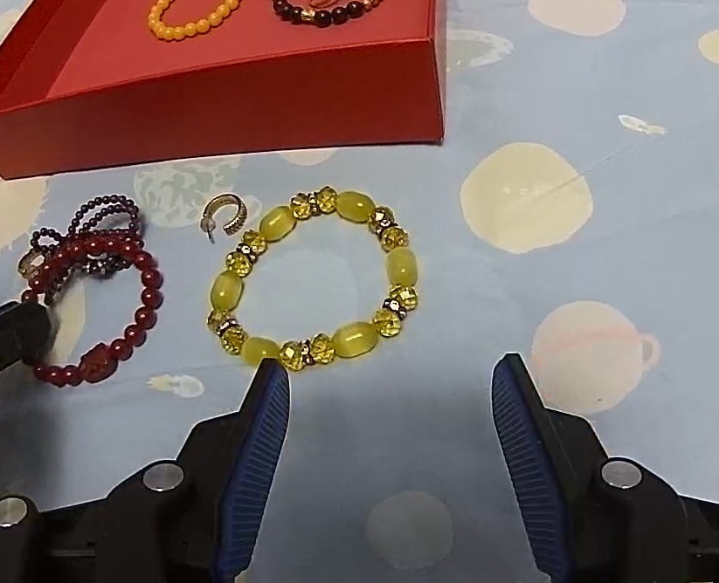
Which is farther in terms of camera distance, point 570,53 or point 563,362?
point 570,53

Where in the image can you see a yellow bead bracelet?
(401, 268)

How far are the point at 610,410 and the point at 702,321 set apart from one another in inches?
1.71

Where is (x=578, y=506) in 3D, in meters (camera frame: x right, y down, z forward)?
(0.033, 0.034, 0.075)

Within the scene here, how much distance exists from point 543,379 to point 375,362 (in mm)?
51

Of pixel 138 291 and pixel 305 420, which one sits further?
pixel 138 291

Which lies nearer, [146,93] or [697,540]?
[697,540]

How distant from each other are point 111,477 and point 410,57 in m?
0.17

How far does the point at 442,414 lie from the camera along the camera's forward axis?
15.5cm

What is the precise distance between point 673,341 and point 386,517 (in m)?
0.10

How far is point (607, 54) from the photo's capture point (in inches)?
7.94

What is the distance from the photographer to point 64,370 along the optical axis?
185mm

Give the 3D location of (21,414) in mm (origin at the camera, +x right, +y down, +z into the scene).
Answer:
(-137, 52, 185)

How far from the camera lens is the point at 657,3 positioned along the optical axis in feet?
0.69

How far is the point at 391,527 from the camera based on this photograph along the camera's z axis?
0.473 ft

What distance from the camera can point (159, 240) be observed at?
0.21 meters

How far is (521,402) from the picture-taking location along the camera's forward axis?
101 millimetres

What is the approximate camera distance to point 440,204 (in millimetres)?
186
